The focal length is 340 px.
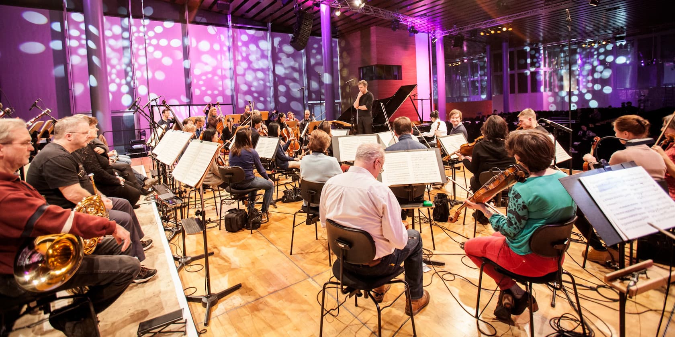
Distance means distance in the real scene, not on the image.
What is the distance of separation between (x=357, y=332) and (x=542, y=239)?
140cm

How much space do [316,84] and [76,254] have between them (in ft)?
44.2

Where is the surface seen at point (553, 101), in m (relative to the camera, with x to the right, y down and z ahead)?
(10.75, -3.33, 17.11)

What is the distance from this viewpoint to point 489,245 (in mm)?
2359

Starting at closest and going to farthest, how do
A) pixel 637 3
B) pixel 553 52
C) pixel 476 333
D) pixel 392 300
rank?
pixel 476 333, pixel 392 300, pixel 637 3, pixel 553 52

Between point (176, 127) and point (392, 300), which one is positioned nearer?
point (392, 300)

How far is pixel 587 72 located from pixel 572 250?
51.9ft

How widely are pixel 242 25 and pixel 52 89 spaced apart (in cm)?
640

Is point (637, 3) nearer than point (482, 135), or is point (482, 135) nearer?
point (482, 135)

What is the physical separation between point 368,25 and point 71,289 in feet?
41.0

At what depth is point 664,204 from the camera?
5.97 ft

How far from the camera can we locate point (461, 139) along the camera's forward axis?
514 centimetres

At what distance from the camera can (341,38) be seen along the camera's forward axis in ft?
47.1

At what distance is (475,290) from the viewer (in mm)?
2953

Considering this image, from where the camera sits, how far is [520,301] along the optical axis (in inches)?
96.0

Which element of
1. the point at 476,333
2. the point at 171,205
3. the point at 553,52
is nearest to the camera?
the point at 476,333

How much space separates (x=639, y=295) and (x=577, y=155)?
18.2 ft

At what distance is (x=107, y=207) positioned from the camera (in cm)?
296

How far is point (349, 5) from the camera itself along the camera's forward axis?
1054 centimetres

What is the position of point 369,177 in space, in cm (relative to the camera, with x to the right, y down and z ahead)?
(20, 6, 221)

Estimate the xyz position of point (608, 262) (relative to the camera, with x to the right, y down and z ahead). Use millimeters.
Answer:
(2557, 889, 3244)

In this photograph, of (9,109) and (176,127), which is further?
(176,127)

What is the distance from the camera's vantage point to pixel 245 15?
1288cm
